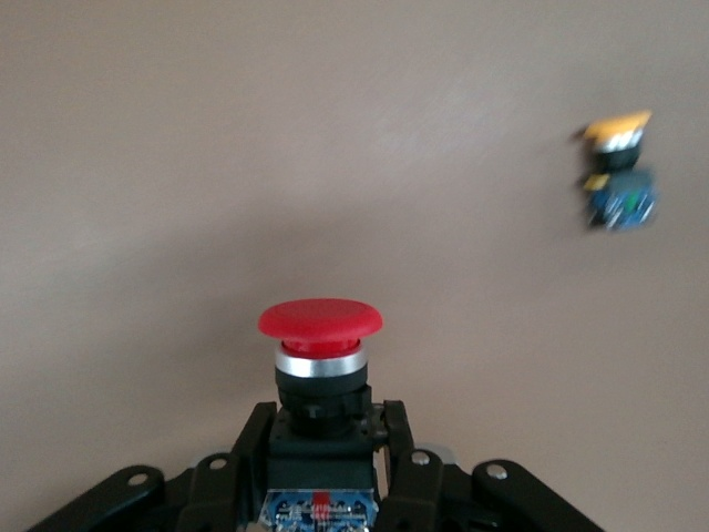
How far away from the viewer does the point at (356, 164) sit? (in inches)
About 12.7 in.
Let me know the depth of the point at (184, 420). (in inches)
About 14.3 in.
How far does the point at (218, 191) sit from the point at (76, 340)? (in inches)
About 6.8 in.
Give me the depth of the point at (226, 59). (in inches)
About 12.1 in.
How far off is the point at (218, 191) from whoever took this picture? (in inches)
About 12.8 in.
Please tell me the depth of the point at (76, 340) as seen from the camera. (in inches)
About 13.7 in.
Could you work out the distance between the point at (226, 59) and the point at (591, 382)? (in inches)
About 15.3 in.
